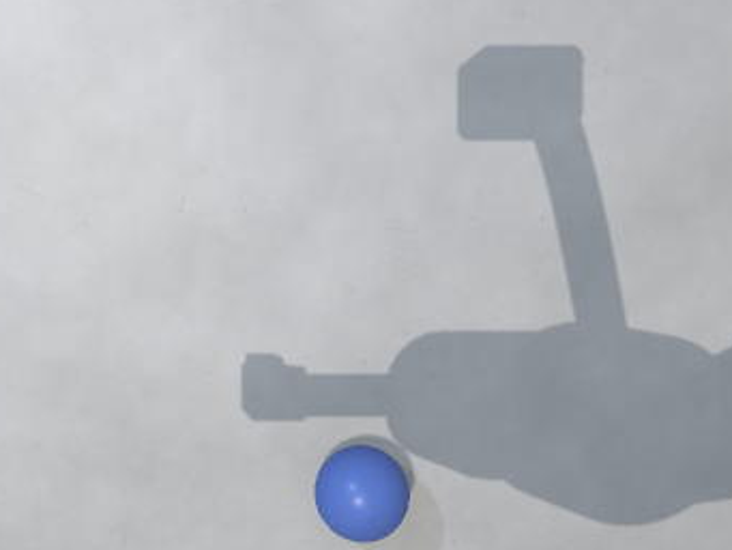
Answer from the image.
camera depth of the ball @ (361, 493): 13.1 inches
distance from camera to the spot at pixel (606, 183): 14.5 inches
distance from camera to the spot at pixel (713, 35): 14.2 inches
